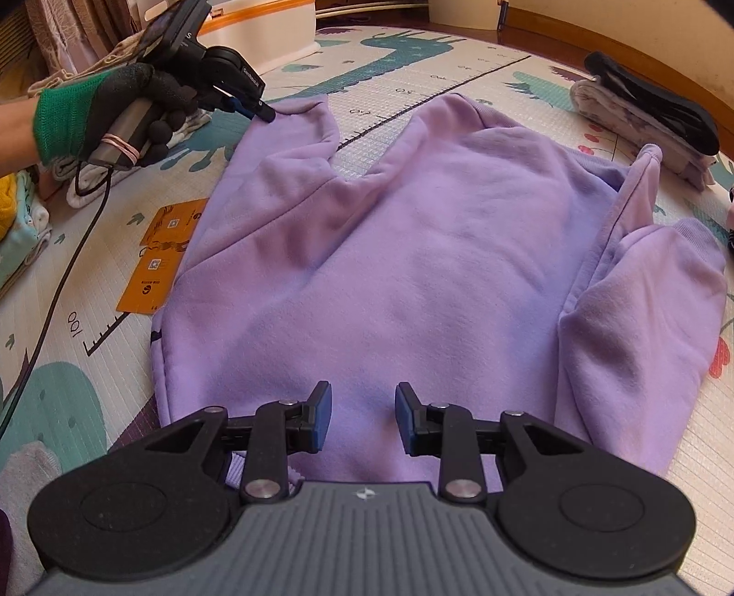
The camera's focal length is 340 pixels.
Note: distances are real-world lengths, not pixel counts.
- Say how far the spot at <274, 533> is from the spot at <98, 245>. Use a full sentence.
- distance from the spot at <274, 533> to the spot at <98, 245> is roughly 15.5 inches
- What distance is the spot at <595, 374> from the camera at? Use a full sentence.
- In camera coordinates, the spot at <595, 374> has a depth of 5.4 inches.
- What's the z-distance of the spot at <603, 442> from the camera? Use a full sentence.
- From where the picture was taken, the spot at <603, 442> is about 4.6 inches away.
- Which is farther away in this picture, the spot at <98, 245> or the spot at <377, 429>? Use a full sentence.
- Of the spot at <98, 245> and the spot at <377, 429>, the camera is farther from the spot at <98, 245>.
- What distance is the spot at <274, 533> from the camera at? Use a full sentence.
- The image puts the spot at <274, 533> at a depth of 1.8 inches.
